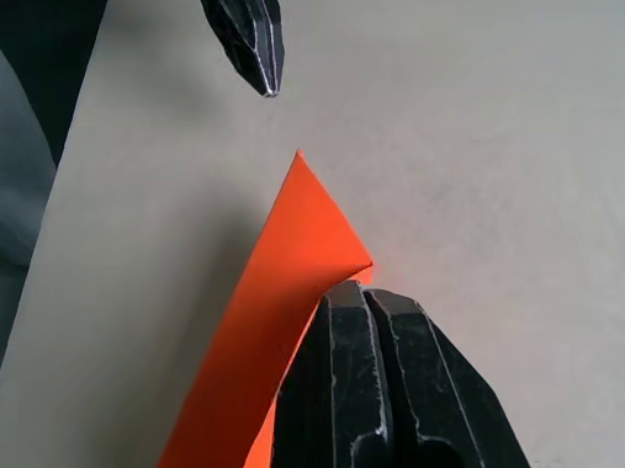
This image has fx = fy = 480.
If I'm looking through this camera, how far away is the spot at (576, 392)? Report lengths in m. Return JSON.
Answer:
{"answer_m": 0.174}
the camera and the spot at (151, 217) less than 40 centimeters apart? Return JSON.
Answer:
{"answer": true}
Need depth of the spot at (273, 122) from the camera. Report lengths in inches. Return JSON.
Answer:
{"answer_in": 10.0}
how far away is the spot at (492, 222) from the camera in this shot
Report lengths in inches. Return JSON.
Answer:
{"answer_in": 8.6}
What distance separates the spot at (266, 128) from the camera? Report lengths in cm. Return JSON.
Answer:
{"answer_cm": 25.3}
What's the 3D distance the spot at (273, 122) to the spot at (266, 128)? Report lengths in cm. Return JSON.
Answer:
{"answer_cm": 0.5}
